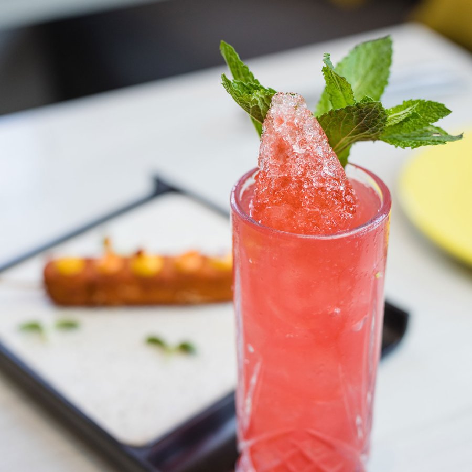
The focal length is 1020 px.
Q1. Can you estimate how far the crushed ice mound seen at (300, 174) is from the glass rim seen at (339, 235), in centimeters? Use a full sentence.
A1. In the real scene, the glass rim seen at (339, 235) and the crushed ice mound seen at (300, 174) are separated by 3 cm, point to point.

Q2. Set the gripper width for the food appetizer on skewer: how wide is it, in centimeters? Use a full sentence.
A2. The real-world width of the food appetizer on skewer is close to 3 cm.

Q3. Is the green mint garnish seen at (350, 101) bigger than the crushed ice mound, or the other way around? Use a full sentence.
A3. Going by longest dimension, the larger of the green mint garnish seen at (350, 101) and the crushed ice mound is the green mint garnish.

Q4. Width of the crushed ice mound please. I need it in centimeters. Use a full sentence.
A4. For the crushed ice mound, the width is 4 cm.

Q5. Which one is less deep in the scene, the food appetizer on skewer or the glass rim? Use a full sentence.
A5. From the camera's viewpoint, the closer of the food appetizer on skewer and the glass rim is the glass rim.

